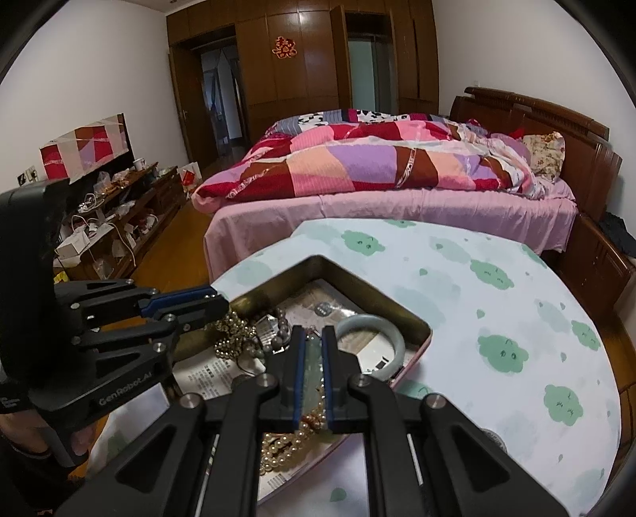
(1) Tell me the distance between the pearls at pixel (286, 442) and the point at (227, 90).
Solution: It's about 201.8 inches.
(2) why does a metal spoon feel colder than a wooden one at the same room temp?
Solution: Metal conducts heat away from your hand faster than wood does.
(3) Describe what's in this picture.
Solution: A gripper reaches over a tray of jewelry on a table with a cloud-print cloth, in a bedroom with a bed, wooden wardrobe and a cluttered low cabinet.
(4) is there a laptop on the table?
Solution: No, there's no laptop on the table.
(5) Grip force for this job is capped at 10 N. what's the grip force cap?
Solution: 10 N
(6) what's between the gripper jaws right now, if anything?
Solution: Possibly a clear greenish item
